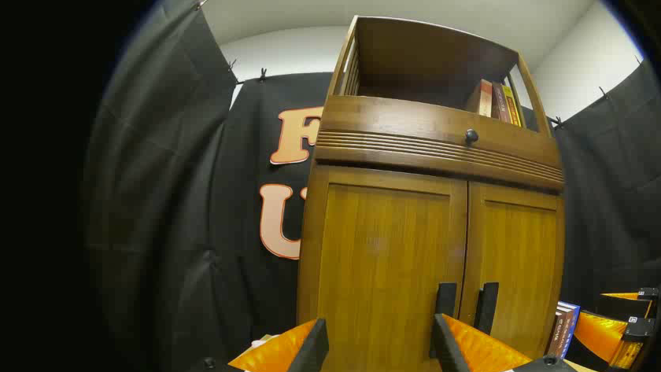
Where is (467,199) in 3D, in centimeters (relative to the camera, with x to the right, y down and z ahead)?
(22.7, 2.2, 37.2)

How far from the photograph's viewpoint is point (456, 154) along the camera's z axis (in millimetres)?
384

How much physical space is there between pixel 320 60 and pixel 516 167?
1.786m

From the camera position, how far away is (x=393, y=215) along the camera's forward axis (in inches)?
15.01

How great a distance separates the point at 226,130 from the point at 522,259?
1.393m

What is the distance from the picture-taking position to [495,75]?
2.152 feet

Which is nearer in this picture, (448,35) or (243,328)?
(448,35)

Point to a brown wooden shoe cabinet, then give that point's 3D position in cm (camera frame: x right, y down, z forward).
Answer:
[426, 159], at (15.6, -5.2, 38.8)

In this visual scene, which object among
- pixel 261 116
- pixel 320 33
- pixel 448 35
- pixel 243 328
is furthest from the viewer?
pixel 320 33

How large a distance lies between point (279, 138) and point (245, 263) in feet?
2.187

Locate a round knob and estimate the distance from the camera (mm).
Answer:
(470, 136), 376 mm

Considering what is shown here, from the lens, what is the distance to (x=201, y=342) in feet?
2.794

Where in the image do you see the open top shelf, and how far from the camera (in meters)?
[496, 101], 0.615 meters

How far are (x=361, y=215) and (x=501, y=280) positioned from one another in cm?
28.0

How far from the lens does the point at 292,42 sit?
6.232 feet

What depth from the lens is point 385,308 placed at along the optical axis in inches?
13.43

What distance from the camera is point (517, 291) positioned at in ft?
1.038

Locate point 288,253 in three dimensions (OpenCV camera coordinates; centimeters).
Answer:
(-17.9, 30.5, 97.8)

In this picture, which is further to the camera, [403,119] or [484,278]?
[403,119]

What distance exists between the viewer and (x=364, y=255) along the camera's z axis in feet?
1.225
